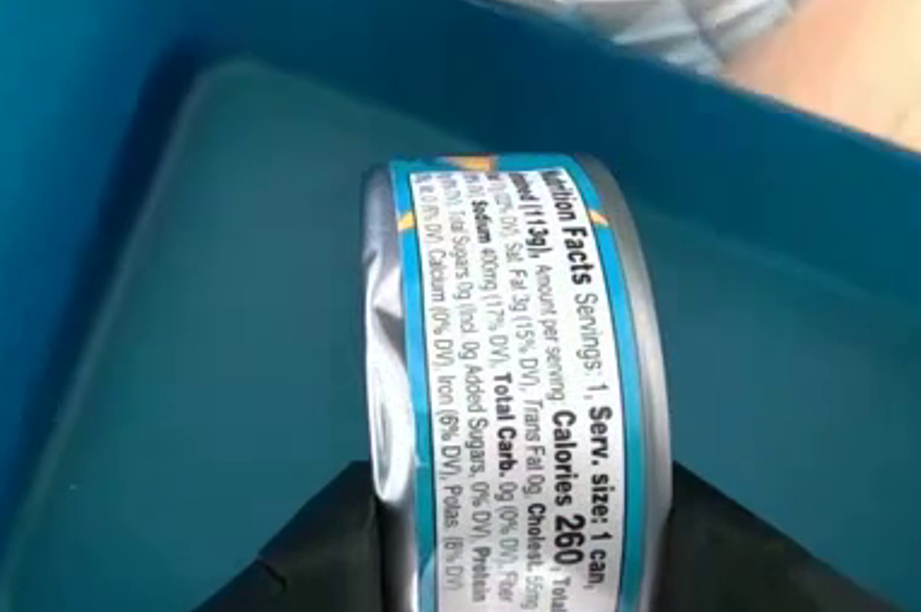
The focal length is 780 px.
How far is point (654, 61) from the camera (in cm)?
14.9
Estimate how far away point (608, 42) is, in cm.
14.8
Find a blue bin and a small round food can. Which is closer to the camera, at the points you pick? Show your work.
Blue bin: at (104, 410), depth ≈ 21.4 cm
Small round food can: at (512, 328), depth ≈ 8.8 cm
Comparison: 8.8 < 21.4
Answer: small round food can
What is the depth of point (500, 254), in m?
0.092
